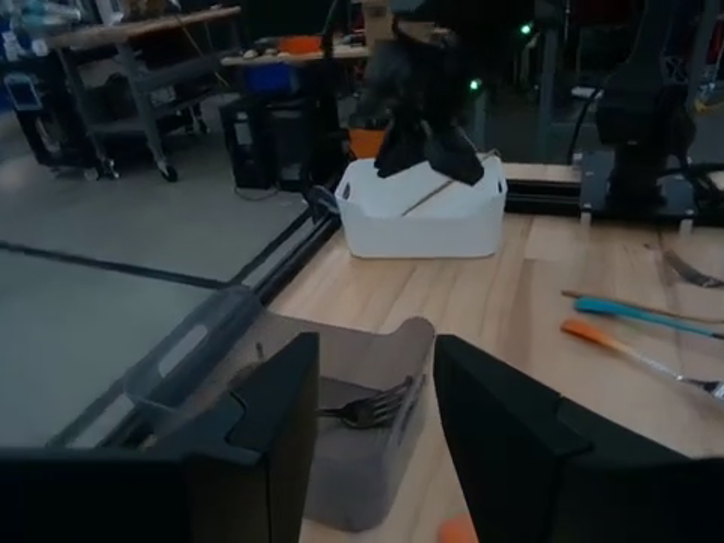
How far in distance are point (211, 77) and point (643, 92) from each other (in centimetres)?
369.0

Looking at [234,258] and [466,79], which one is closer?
[466,79]

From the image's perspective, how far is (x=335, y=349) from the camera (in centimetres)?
41.0

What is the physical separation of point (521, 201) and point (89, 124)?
141.18 inches

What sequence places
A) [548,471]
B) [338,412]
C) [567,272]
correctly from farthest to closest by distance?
[567,272], [338,412], [548,471]

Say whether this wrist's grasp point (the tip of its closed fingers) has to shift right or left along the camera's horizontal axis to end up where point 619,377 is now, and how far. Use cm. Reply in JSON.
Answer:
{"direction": "right", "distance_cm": 20.3}

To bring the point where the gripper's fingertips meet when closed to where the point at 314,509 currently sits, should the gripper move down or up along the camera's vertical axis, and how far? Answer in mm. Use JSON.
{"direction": "down", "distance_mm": 135}

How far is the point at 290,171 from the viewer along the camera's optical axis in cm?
299.1

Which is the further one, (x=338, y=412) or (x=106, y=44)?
(x=106, y=44)

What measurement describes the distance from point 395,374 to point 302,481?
0.318 meters

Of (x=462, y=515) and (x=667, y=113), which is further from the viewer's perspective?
(x=667, y=113)

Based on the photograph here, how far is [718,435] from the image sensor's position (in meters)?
0.350

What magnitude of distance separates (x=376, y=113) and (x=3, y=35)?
4.056 m

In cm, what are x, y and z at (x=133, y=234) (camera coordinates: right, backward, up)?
(-129.9, -271.1, 21.0)

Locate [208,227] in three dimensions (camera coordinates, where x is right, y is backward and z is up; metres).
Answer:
(-0.859, -2.699, 0.249)

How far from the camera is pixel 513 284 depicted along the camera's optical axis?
20.86 inches

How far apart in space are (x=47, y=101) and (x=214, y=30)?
1.290 meters

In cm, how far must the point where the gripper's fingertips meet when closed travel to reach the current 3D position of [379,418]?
29.2

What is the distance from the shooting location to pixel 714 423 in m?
0.359

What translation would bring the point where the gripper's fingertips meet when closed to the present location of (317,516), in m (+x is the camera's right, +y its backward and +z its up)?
(-0.035, -0.208, -0.141)

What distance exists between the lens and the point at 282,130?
288.1 cm

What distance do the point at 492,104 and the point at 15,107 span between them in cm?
344.0

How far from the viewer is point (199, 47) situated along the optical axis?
11.633 ft

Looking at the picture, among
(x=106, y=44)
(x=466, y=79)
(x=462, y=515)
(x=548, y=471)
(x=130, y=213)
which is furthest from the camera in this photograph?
(x=106, y=44)

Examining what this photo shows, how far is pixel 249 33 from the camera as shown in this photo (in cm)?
357.2

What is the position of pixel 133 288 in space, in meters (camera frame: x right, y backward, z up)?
(-1.061, -2.212, -0.080)

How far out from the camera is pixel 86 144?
3.500 m
